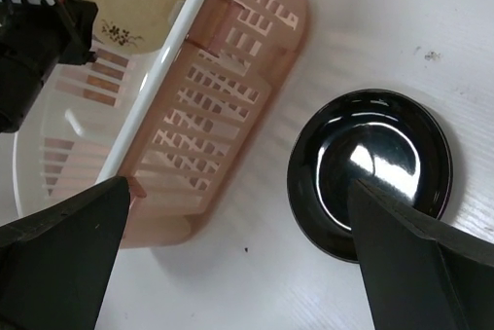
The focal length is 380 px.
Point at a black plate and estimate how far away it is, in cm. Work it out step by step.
Position in the image: (375, 136)
Edge pixels: (291, 208), (440, 130)
Apparent size = √((440 - 291)² + (208 - 130)²) = 168 px
Real size ≈ 14.8 cm
Depth = focal length × real size / apparent size = 380 × 14.8 / 168 = 33.5 cm
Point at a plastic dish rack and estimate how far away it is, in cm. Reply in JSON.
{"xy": [166, 120], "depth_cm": 33.5}
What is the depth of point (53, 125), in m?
0.54
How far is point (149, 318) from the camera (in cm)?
49.3
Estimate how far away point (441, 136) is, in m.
0.29
